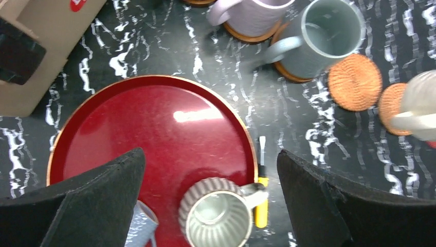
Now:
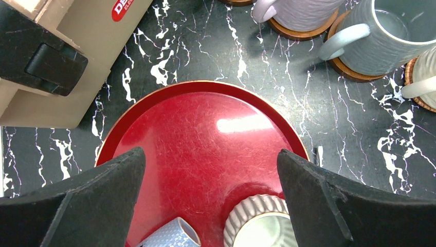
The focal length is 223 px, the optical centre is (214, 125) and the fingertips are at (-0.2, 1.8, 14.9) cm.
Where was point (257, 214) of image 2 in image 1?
[207, 192]
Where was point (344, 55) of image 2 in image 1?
[283, 60]
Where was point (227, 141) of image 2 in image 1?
[183, 131]
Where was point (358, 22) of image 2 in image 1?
[293, 34]
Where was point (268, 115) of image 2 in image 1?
[221, 109]
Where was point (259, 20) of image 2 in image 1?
[213, 23]
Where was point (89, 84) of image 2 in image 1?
[45, 73]
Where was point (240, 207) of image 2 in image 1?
[193, 188]
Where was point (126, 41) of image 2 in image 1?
[84, 31]
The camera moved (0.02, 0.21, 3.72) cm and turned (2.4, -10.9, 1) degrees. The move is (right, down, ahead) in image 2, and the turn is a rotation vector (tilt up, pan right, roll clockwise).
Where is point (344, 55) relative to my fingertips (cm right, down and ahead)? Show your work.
Same point in image 1: (283, 60)
Lens distortion: small, but there's too little parallax to triangulate reliably
Depth by eye ≈ 30.3 cm
Right of the camera ≈ 18.0 cm
Down from the camera ≈ -9.7 cm
From the fingertips = (right, down, depth) − fingertips = (18.0, -9.7, 30.3) − (-0.2, 1.8, 14.9) = (18.2, -11.5, 15.4) cm
If I closed now, would that point be between the fingertips? no
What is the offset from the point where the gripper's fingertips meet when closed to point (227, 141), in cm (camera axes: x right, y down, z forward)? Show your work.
Same point in image 1: (183, 131)
Lens distortion: small
Corrected for the turn = (183, 131) rotated by (-2.4, 10.9, -1) degrees = (226, 140)
Parallax in x = 226 − 227 = -1 px, too small to triangulate
Depth by eye ≈ 32.3 cm
Right of the camera = (x − centre x) × depth ÷ focal length = (227 − 214) × 32.3 ÷ 223 = 1.9 cm
Down from the camera = (y − centre y) × depth ÷ focal length = (141 − 125) × 32.3 ÷ 223 = 2.3 cm
From the fingertips = (right, down, depth) − fingertips = (1.9, 2.3, 32.3) − (-0.2, 1.8, 14.9) = (2.1, 0.5, 17.4) cm
If I closed now, would that point be between the fingertips? no
